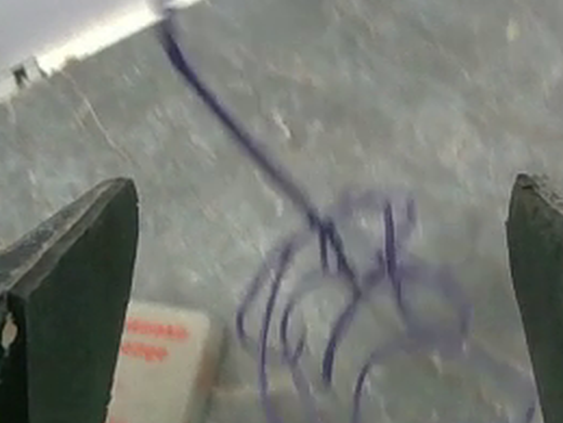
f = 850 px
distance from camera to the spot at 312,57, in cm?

52.7 cm

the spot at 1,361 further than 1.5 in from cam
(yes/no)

yes

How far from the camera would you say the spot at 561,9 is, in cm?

48.9 cm

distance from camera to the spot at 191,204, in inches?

19.8 in

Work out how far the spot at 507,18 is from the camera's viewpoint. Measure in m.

0.498 m

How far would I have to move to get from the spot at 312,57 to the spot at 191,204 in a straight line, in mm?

119 mm

